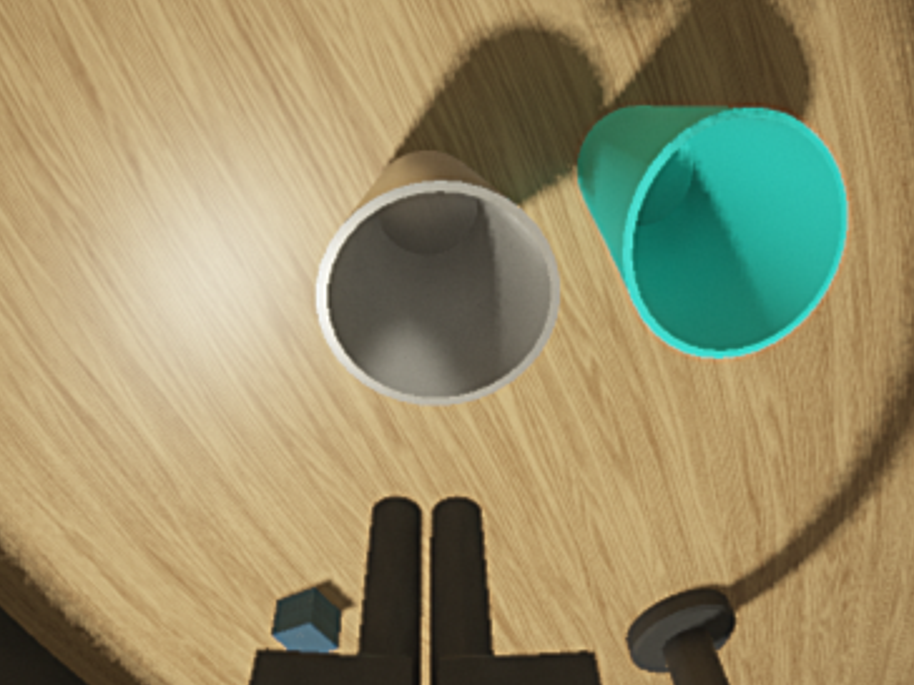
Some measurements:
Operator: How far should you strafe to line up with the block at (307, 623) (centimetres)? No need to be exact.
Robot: 8cm left
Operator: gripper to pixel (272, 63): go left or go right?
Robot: left
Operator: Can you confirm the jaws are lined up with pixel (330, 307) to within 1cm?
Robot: no
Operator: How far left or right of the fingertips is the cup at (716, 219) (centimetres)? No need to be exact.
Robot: 13cm right
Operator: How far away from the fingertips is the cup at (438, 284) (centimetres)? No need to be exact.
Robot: 18cm
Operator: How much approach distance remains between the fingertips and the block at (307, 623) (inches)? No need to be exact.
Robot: 7in
